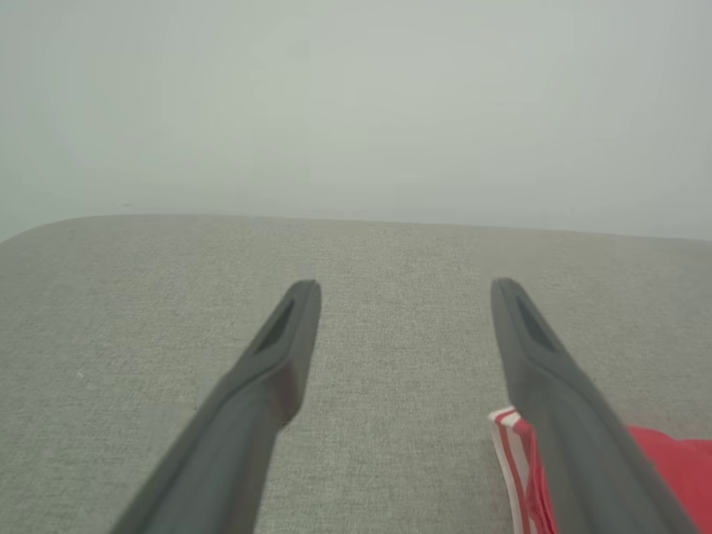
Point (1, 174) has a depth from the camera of 27.6 inches.
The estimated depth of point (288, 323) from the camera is 3.6 inches.
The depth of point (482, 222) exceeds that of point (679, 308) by 13.3 inches.
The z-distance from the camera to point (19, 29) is 23.2 inches.
